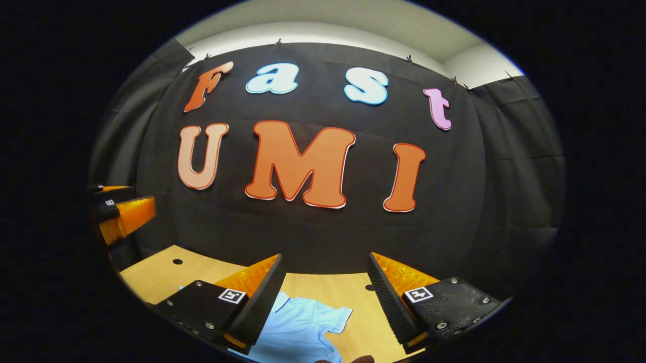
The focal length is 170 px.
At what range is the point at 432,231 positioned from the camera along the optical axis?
25.38 inches

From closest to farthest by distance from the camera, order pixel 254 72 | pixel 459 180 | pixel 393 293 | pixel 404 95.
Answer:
pixel 393 293 → pixel 254 72 → pixel 404 95 → pixel 459 180

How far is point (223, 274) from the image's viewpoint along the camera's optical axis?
1.465 ft

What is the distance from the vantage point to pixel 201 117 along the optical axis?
0.456 metres

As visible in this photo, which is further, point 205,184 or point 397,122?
point 397,122

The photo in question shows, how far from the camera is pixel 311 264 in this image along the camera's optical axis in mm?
588

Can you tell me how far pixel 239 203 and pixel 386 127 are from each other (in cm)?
63.0

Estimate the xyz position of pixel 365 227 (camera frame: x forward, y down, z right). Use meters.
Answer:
(0.594, 0.182, 0.157)

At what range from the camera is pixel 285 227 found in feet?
1.819

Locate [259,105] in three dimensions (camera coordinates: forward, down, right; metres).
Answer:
(0.489, -0.329, -0.236)

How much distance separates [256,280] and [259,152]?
0.495 m

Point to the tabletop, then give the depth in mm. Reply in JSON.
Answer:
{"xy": [348, 292], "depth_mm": 471}

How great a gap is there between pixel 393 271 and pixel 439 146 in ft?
2.445

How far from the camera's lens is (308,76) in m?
0.494

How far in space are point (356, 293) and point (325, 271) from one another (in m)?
0.182

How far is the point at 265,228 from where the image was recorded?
0.546m

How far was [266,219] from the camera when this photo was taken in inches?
21.36

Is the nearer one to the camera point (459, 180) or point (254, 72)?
point (254, 72)

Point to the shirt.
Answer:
(298,327)
